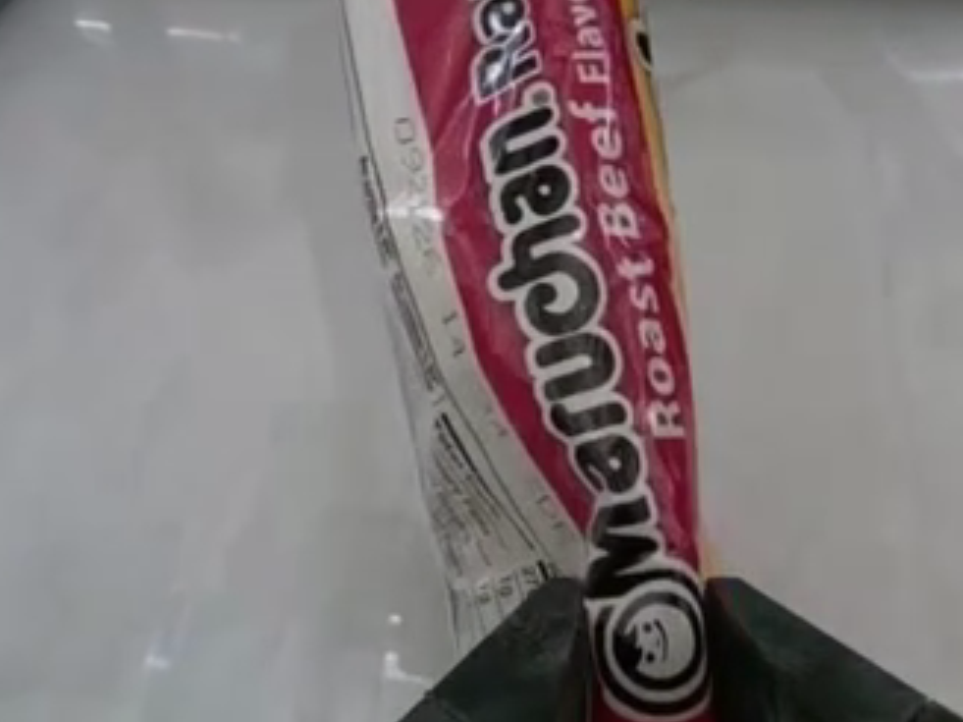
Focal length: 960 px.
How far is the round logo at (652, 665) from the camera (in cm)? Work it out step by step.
Physical size ~ 1.3 cm
Endpoints: (641, 585), (660, 716)
Apparent size = sqrt((660 - 641)**2 + (716 - 585)**2) = 132 px
Depth = focal length * physical size / apparent size = 960 * 1.3 / 132 = 9.5 cm
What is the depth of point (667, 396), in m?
0.10
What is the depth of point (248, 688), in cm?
18.1
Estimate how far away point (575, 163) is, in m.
0.11
